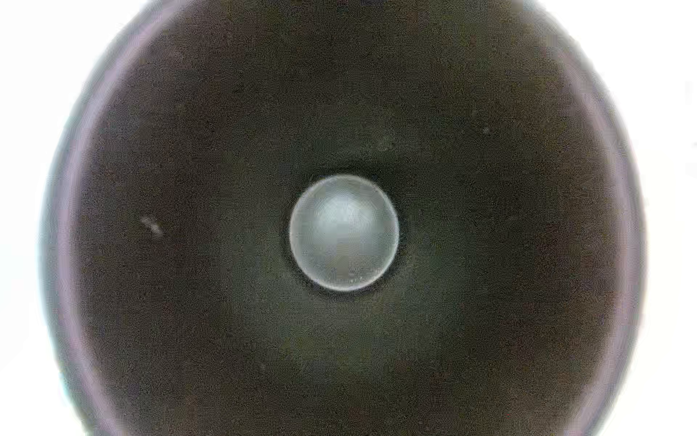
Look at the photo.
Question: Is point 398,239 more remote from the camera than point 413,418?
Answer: Yes.

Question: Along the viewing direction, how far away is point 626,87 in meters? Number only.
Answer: 0.158

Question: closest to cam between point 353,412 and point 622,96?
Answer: point 353,412

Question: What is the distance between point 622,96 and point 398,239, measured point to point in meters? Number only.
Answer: 0.175

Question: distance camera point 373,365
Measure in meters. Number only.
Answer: 0.075

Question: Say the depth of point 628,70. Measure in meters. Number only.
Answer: 0.159

